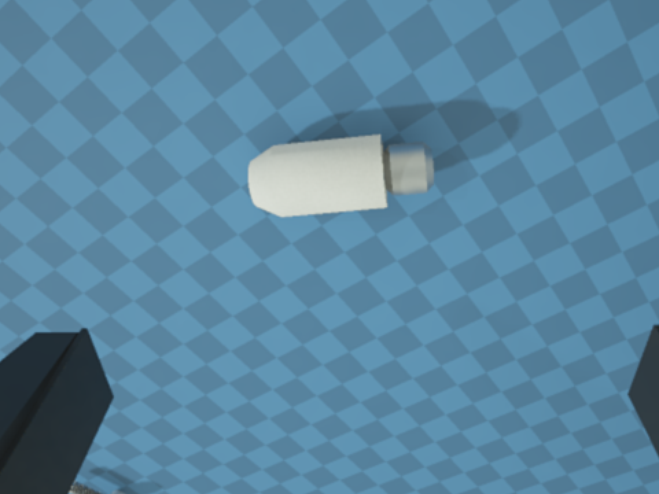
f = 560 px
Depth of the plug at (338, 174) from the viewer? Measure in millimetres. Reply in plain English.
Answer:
From the viewpoint of this photo, the plug at (338, 174) is 154 mm away.
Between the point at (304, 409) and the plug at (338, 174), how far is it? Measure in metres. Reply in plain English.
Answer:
A string stretched from the plug at (338, 174) to the point at (304, 409) would measure 0.123 m.
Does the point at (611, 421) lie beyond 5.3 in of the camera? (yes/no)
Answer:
Yes
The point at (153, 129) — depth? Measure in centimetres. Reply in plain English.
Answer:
The point at (153, 129) lies at roughly 17.2 cm from the camera.
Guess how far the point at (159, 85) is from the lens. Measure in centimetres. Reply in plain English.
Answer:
From the viewpoint of this photo, the point at (159, 85) is 16.5 cm away.
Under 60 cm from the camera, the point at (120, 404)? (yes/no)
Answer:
Yes
